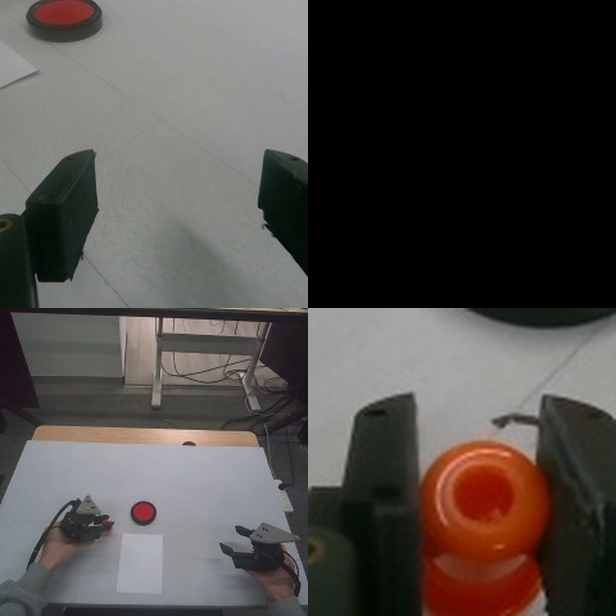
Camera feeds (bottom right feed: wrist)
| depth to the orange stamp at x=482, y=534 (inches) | 4.0 |
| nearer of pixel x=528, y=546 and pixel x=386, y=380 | pixel x=528, y=546 |
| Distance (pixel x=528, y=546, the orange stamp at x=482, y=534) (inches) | 0.3 |
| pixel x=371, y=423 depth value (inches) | 4.1 |
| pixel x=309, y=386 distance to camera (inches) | 6.1 |
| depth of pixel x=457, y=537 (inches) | 4.0 |
